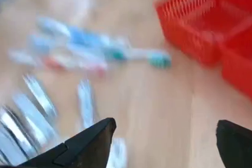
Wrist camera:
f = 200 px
**The toothbrushes at (x=88, y=49), left or right of the fingertips, and how much? Answer in inches. Tell me briefly.**
Looks like 3.7 in left.

**Tell me the along-axis distance from the gripper's tips to the toothbrushes at (x=88, y=49). Answer in inches. Tell me briefly.**
Roughly 8.0 in.

**Up or down in the image to point at the toothbrushes at (x=88, y=49)? Tell me briefly.**
Up, toward the toothbrushes at (x=88, y=49).

